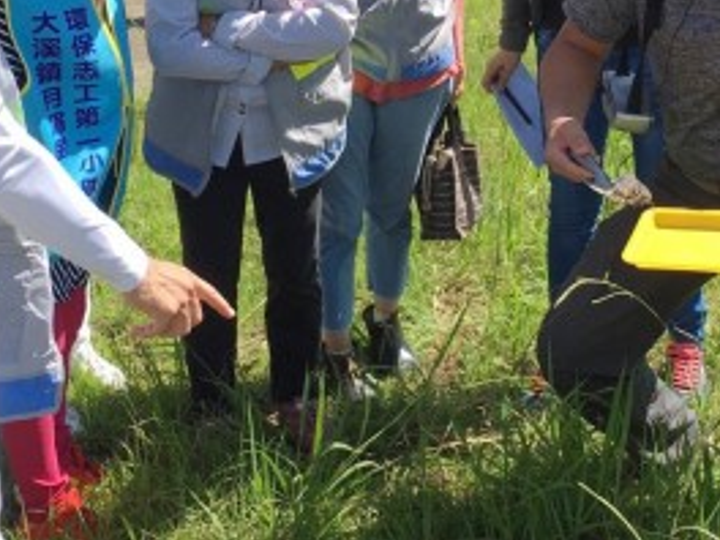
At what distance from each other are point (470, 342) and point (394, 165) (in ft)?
1.82

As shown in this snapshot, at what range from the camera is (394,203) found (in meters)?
3.39

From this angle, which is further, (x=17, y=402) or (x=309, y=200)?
(x=309, y=200)

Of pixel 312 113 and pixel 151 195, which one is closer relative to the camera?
pixel 312 113

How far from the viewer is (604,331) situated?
8.17 ft

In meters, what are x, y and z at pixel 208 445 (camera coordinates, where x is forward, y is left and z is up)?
(2.94, 0.34, -0.39)

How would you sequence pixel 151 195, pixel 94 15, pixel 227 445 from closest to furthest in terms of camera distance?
pixel 94 15, pixel 227 445, pixel 151 195

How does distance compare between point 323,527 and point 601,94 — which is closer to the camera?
point 323,527

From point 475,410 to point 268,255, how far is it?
61cm

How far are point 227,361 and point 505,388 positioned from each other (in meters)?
0.68

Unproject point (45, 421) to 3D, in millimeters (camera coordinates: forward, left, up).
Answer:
(2600, 623, -297)

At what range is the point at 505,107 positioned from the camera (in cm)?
342

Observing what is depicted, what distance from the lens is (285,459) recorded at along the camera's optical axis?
2839 millimetres

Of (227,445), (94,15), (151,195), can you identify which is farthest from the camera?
(151,195)

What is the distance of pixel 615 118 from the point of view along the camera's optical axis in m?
2.61

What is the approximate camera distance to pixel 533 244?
4.03 metres

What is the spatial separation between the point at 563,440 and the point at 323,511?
492 mm

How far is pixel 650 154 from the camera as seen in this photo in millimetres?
3147

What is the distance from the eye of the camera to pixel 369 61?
3.21 m

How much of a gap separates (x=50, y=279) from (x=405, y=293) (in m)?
1.47

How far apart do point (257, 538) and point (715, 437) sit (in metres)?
1.01

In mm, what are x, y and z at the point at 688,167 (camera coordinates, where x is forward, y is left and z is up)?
(2475, -643, 199)

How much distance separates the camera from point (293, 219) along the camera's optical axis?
298cm
